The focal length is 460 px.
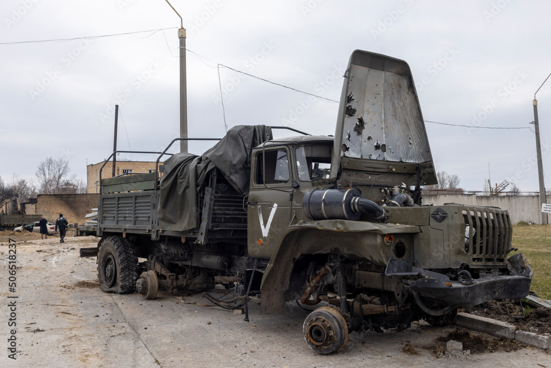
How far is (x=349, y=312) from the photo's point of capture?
5.26m

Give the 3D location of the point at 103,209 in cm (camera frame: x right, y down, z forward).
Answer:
(-389, 57, 1032)

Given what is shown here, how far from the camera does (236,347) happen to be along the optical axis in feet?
18.0

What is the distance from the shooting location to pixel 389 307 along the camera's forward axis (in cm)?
498

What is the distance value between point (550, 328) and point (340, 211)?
2.98 meters

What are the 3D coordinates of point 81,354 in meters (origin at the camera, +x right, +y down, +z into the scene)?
(-2.20, 1.93, 5.18)

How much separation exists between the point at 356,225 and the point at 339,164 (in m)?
1.13

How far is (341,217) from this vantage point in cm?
489

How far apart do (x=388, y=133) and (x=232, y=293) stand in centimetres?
382

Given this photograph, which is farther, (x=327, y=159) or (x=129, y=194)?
(x=129, y=194)

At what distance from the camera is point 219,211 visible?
7492 mm

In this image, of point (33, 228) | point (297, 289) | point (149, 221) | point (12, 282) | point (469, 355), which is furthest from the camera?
point (33, 228)

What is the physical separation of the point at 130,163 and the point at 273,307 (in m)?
48.3

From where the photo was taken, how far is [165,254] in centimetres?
869

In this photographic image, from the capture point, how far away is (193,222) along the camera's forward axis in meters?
7.50

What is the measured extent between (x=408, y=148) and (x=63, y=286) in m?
8.21

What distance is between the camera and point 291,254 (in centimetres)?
574

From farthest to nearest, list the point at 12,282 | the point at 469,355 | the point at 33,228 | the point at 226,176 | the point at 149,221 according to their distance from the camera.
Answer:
the point at 33,228
the point at 12,282
the point at 149,221
the point at 226,176
the point at 469,355

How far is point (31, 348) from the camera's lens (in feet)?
17.6

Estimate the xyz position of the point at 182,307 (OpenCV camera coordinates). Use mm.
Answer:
(-1652, 2173, 8070)

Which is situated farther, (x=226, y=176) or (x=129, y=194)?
(x=129, y=194)

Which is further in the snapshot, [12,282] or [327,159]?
[12,282]

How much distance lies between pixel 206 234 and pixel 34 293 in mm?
4440
